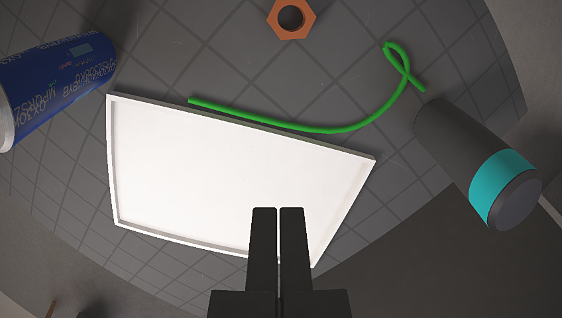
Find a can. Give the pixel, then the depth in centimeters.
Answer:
(479,164), 15.2 centimeters

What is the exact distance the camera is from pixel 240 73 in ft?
0.720

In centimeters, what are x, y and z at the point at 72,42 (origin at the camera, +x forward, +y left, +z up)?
(14.8, 15.3, 8.6)

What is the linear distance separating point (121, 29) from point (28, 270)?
2760mm

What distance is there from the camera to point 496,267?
0.393m

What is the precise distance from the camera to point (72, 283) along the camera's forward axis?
61.61 inches

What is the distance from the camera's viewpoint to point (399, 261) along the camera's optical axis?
23.41 inches

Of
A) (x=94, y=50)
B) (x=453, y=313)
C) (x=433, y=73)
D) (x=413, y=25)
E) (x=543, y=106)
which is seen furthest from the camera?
(x=543, y=106)

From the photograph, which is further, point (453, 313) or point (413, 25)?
point (453, 313)

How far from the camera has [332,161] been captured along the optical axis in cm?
26.4

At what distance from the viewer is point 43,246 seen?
52.73 inches

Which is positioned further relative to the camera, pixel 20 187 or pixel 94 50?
pixel 20 187

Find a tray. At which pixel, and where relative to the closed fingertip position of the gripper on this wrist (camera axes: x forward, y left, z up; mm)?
(221, 175), offset (137, 58, 12)

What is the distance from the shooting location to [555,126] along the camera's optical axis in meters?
0.966

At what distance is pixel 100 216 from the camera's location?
302mm

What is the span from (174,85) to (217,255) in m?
0.223

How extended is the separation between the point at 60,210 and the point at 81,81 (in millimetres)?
257

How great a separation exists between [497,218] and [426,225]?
1.731 ft

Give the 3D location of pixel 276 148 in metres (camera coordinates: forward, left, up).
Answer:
(0.254, 0.005, 0.010)

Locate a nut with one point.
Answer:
(298, 32)
